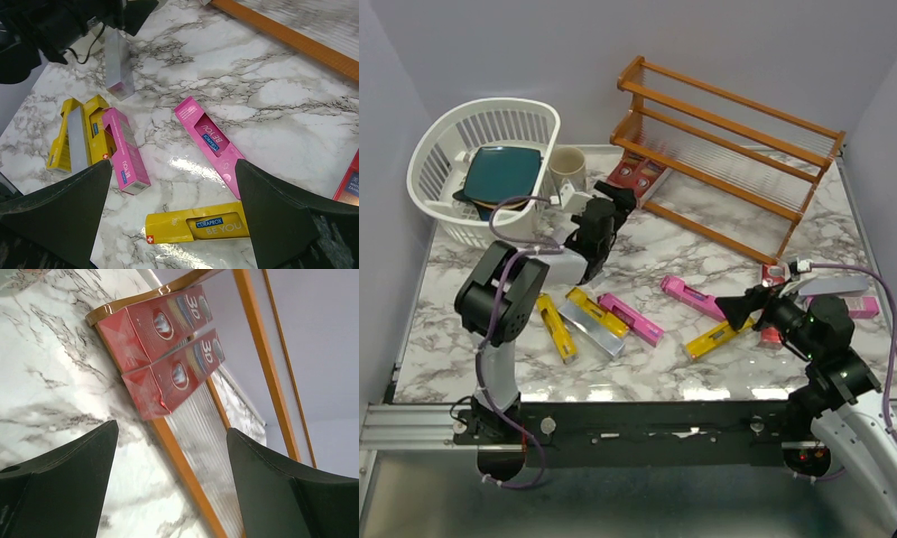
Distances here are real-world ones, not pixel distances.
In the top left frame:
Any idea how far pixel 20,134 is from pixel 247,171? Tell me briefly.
Around 67.8 centimeters, point to point.

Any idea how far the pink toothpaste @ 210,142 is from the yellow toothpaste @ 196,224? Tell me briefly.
Around 10.2 centimeters, point to point.

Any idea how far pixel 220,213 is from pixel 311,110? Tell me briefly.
Around 17.3 centimeters, point to point.

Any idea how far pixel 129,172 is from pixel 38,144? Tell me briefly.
Around 34.8 centimeters, point to point.

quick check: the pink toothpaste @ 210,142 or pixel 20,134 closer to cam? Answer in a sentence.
The nearer one is the pink toothpaste @ 210,142.

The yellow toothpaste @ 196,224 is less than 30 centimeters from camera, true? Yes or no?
Yes.

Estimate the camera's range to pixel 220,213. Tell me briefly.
Close to 24.2 centimeters.

